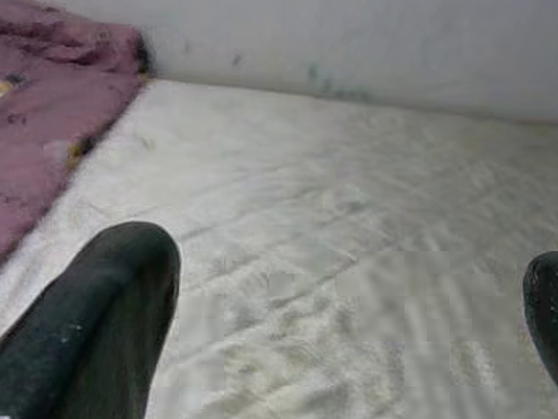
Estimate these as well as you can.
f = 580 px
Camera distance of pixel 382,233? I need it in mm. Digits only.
877
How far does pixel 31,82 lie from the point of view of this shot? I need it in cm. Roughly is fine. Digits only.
117
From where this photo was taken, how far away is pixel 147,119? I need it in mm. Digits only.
1163
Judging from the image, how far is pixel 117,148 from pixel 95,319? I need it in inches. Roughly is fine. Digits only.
40
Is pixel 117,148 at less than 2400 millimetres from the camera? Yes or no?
yes
